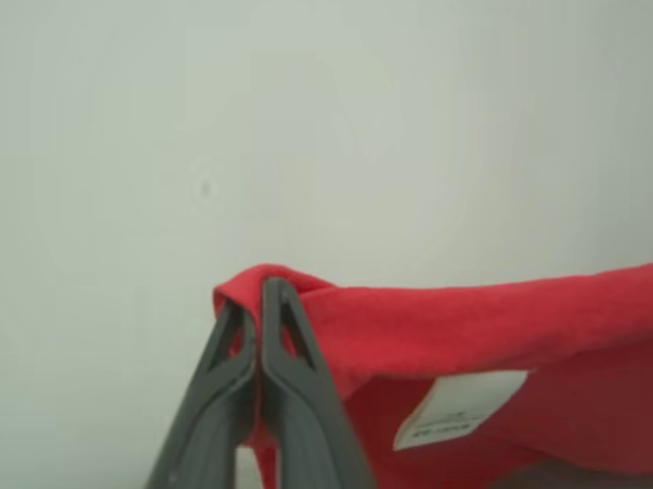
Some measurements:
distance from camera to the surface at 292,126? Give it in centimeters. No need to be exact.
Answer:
52 centimeters.
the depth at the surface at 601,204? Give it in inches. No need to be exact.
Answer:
28 inches.
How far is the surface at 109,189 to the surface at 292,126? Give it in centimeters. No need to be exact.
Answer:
20 centimeters.
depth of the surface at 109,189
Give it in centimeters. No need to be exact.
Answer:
45 centimeters.
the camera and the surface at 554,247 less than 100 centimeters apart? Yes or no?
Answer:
Yes.
